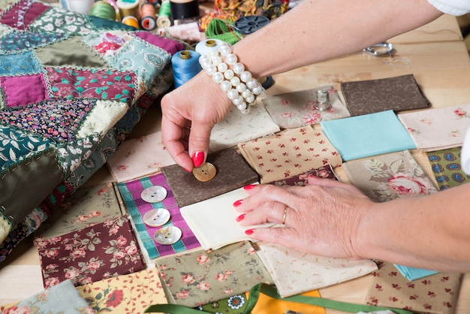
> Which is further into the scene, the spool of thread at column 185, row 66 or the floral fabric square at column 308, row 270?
The spool of thread.
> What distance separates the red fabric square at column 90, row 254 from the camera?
Around 93.3 cm.
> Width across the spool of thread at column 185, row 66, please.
Around 3.9 cm.
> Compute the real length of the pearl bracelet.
Around 7.9 cm.
